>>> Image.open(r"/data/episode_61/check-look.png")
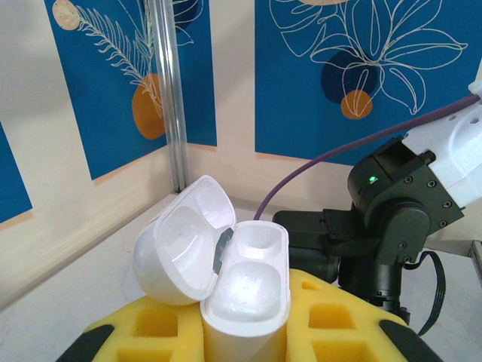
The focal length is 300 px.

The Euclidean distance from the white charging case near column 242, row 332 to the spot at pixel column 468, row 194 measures 22.8 centimetres.
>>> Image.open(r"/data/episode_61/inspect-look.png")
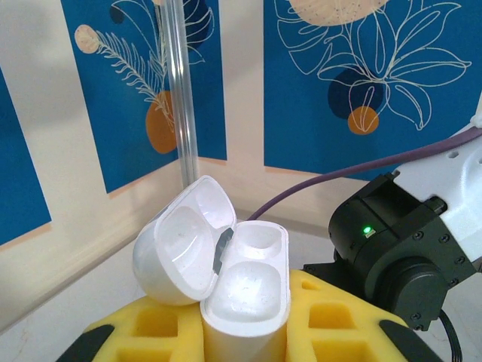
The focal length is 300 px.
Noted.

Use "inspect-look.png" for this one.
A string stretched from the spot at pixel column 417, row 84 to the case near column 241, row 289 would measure 62.5 centimetres.
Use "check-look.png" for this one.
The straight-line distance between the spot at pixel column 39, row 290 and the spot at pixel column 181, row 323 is 58.8 centimetres.
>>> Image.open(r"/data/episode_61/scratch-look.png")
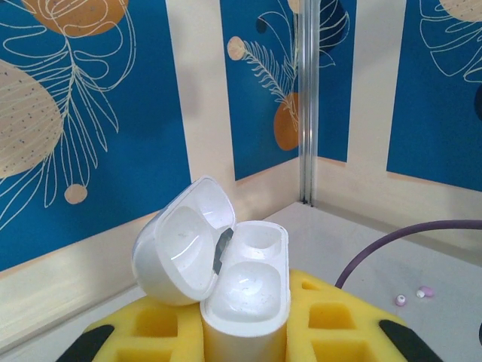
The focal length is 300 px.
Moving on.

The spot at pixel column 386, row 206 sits 77.4 centimetres from the camera.
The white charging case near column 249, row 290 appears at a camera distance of 7.3 centimetres.
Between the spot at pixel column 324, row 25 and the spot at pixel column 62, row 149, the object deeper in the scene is the spot at pixel column 324, row 25.
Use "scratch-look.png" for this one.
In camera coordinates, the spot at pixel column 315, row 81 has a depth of 81.8 centimetres.
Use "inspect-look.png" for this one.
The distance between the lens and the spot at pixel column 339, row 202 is 71.6 centimetres.
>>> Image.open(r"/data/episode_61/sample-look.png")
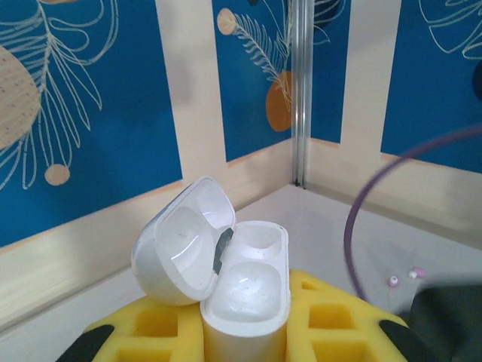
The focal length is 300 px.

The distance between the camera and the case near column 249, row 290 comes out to 7.3 centimetres.
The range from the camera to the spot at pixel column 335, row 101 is 78.1 centimetres.
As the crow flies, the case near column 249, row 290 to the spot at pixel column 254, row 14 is 72.1 centimetres.
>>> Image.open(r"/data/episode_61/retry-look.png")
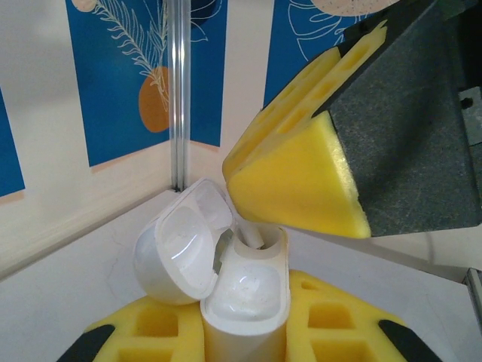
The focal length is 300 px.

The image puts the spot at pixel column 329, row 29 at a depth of 58.2 centimetres.
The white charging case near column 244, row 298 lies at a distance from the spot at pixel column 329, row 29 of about 63.2 centimetres.
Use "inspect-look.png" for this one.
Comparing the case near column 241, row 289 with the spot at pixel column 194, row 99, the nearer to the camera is the case near column 241, row 289.
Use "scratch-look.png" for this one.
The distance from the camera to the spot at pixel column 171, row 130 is 60.6 centimetres.
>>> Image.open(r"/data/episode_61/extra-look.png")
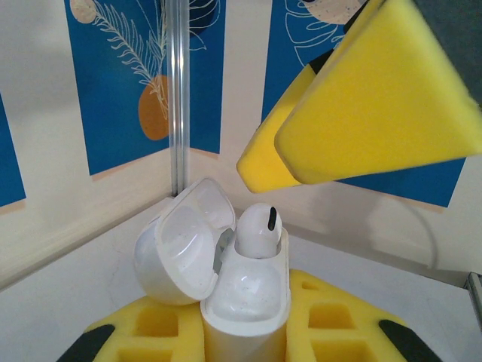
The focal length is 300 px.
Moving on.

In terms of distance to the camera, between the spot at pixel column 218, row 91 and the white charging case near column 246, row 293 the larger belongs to the spot at pixel column 218, row 91.
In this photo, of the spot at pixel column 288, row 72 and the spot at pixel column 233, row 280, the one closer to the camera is the spot at pixel column 233, row 280.
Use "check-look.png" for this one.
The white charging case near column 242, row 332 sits 6.2 centimetres from the camera.
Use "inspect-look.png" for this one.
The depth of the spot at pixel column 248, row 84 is 71.6 centimetres.
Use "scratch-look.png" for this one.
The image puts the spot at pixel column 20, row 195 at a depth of 46.0 centimetres.
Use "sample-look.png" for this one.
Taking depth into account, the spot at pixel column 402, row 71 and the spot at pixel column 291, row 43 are 28.7 centimetres apart.
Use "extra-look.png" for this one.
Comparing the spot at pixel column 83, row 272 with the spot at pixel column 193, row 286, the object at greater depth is the spot at pixel column 83, row 272.
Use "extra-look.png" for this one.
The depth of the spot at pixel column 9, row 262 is 50.5 centimetres.
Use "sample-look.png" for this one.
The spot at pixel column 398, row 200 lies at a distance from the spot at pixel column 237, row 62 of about 51.8 centimetres.
